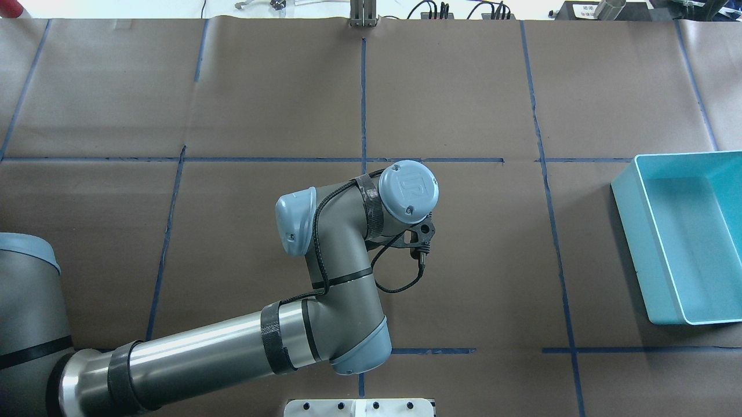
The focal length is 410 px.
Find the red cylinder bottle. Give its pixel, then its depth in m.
(8, 8), 1.141 m
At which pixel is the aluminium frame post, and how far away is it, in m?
(362, 13), 0.991 m
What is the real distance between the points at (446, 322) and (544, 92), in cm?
59.7
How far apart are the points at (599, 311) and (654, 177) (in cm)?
33.1
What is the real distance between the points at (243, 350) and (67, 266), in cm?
59.0
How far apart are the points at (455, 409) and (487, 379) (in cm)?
7.8
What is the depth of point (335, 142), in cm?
91.4
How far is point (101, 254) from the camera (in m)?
0.817
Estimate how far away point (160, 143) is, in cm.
90.5
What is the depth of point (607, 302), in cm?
79.3
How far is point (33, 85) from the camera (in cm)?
95.5
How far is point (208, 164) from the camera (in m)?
0.891
